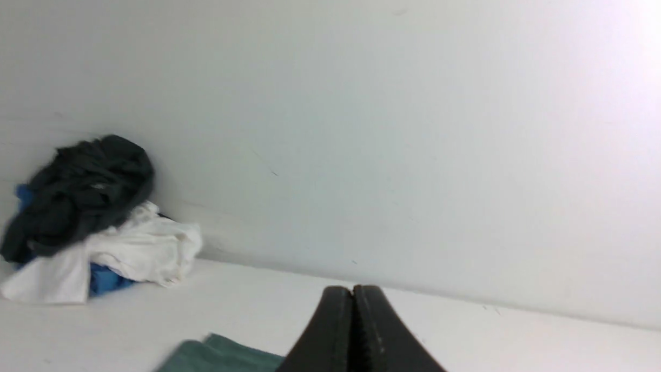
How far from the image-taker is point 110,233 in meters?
0.818

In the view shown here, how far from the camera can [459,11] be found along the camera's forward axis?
0.686 meters

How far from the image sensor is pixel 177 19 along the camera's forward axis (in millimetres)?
811

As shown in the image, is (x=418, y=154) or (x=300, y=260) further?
(x=300, y=260)

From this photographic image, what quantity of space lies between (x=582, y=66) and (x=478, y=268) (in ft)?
1.105

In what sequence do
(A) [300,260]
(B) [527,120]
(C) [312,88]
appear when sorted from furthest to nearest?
(A) [300,260]
(C) [312,88]
(B) [527,120]

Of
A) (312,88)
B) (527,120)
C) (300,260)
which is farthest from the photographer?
(300,260)

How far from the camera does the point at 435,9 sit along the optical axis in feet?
2.274

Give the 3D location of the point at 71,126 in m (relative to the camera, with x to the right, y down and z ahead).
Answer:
(-0.489, -0.113, 0.939)

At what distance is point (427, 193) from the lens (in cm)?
77.7

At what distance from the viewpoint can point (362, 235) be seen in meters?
0.832

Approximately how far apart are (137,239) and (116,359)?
0.237 metres

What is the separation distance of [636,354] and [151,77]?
0.869 m

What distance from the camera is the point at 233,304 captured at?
30.43 inches

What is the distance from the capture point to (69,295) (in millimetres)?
758

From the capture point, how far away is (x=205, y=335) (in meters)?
0.693

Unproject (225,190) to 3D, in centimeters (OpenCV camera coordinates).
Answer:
(-18.8, 0.8, 88.3)

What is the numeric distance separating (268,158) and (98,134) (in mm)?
341

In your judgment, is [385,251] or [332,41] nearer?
[332,41]

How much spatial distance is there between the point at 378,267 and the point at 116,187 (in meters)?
0.463

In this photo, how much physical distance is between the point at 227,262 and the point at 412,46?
51.4 centimetres

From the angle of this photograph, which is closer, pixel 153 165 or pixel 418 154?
pixel 418 154

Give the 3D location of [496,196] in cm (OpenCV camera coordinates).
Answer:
(25.4, 1.6, 74.7)
